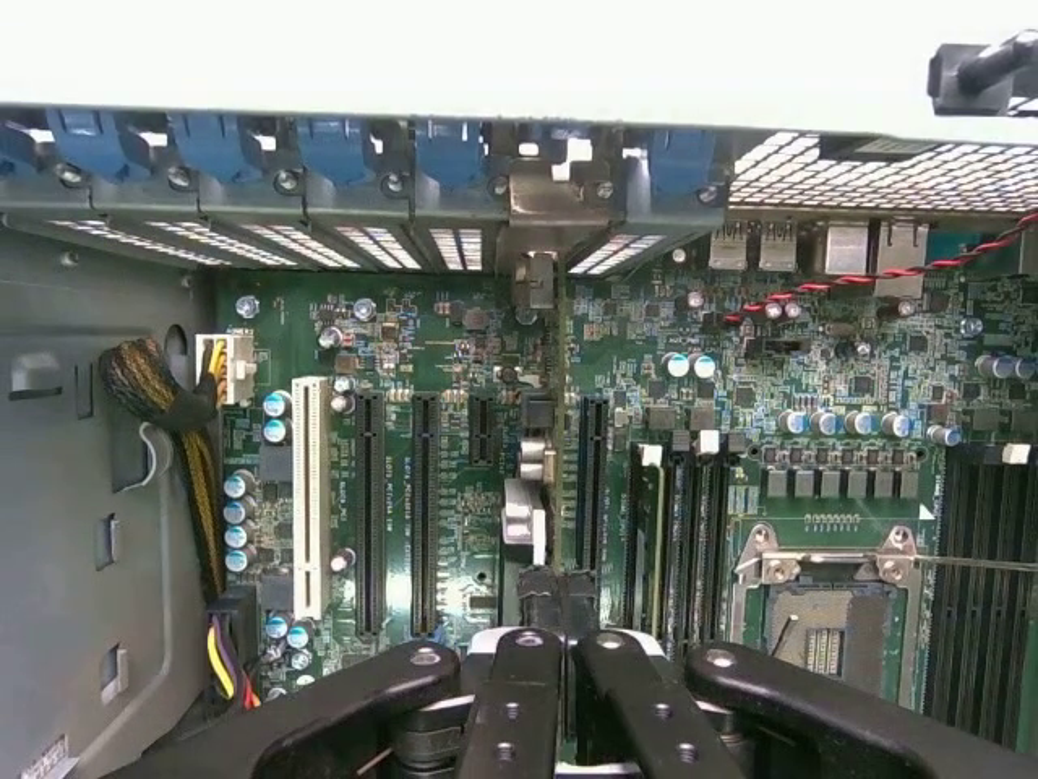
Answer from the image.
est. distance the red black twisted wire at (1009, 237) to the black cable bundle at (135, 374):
27.8 centimetres
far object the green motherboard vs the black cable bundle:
The green motherboard
